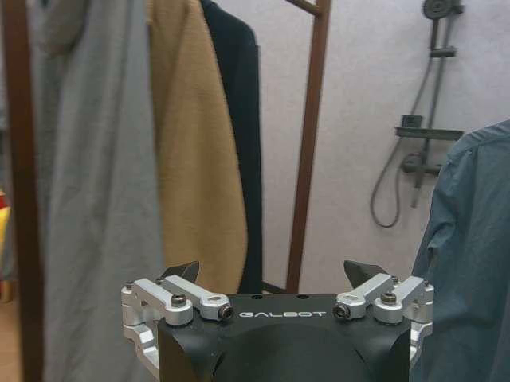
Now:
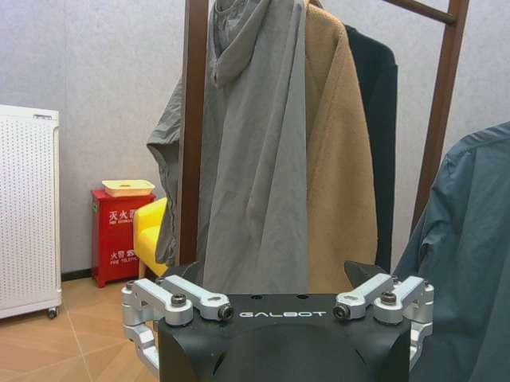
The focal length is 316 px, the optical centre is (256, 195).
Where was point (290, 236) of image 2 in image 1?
[137, 233]
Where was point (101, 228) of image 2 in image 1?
hidden
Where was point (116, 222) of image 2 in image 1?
hidden
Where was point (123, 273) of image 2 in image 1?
hidden
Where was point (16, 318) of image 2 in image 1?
out of view
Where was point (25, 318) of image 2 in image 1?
out of view
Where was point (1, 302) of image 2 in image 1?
out of view
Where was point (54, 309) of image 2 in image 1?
out of view
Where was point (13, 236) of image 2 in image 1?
out of view
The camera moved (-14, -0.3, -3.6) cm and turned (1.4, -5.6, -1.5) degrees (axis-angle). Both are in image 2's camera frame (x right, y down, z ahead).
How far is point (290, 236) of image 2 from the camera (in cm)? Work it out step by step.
In image 1: (137, 233)
Lens distortion: small
Corrected for the turn = (137, 233) rotated by (-1.4, 5.6, 1.5) degrees = (170, 237)
Disparity in x = 170 − 290 = -120 px
Pixels from centre = 170 − 256 = -86 px
Depth = (focal length × move right − pixels from centre × move ahead) ÷ disparity = (316 × (-14) − (-86) × (-3.6)) ÷ (-120) = (-4424 − 309.6) ÷ (-120) = -4733.6 ÷ (-120) = 39.4 cm
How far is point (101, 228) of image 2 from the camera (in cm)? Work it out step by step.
In image 1: hidden, so can't triangulate
Depth ≈ 191.1 cm
